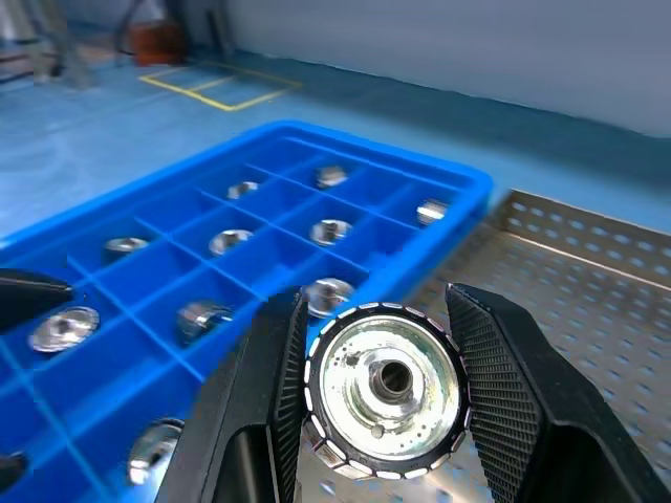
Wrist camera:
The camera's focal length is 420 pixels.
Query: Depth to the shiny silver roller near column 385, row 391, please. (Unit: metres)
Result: 0.084
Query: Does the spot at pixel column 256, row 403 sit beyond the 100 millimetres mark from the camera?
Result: No.
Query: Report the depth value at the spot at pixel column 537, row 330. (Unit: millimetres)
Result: 74
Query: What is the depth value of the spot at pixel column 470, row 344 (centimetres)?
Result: 8.8
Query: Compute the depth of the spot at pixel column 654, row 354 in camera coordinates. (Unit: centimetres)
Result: 26.8
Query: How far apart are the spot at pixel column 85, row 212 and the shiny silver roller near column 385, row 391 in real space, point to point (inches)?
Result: 12.3
